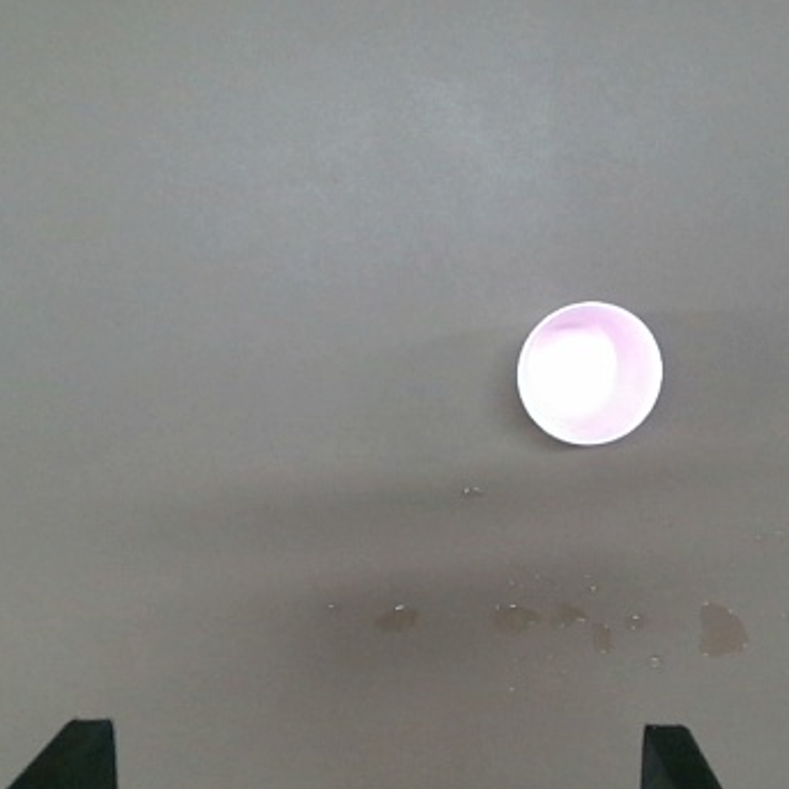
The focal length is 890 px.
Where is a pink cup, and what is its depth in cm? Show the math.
Location: (587, 362)
Opposite edges: (518, 373), (661, 373)
Size in pixels = 661 − 518 = 143 px
True size ≈ 8.4 cm
Depth = focal length × true size / size in pixels = 890 × 8.4 / 143 = 52.3 cm
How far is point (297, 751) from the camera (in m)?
0.586
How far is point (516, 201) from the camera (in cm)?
54.2
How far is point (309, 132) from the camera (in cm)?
53.8
